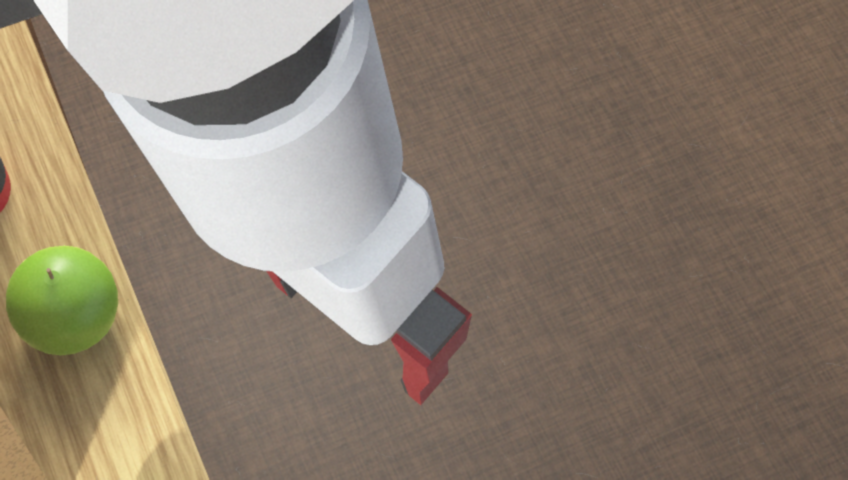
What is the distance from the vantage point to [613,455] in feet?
5.64

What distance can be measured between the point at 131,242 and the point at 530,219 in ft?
1.66

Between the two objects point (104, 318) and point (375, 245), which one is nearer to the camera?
point (375, 245)

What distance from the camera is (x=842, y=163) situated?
1916 millimetres

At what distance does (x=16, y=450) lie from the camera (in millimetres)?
777

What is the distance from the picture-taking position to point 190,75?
25.0 cm

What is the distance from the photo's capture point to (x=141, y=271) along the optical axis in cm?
182.4

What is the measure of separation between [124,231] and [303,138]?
1.58 meters

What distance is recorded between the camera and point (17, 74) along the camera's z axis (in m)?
1.02

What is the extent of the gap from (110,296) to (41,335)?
0.05 m

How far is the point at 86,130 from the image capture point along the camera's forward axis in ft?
6.30

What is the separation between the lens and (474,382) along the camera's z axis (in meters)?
1.76

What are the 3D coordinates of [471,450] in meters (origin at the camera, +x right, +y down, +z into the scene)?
(0.056, 0.248, 1.720)

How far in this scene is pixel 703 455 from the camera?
1.72m

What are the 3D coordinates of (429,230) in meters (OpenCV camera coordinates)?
(0.001, -0.003, 0.389)

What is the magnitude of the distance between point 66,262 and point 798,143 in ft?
4.18

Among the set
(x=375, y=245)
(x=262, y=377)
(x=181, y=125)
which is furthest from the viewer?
(x=262, y=377)

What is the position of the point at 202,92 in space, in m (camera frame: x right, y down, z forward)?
(-0.039, -0.026, 0.256)

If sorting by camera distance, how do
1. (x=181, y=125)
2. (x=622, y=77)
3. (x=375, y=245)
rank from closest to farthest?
(x=181, y=125)
(x=375, y=245)
(x=622, y=77)

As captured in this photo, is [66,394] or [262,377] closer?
[66,394]

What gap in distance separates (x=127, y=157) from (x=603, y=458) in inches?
28.51

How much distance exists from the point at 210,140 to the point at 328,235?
0.06 meters

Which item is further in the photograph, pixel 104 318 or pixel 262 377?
pixel 262 377
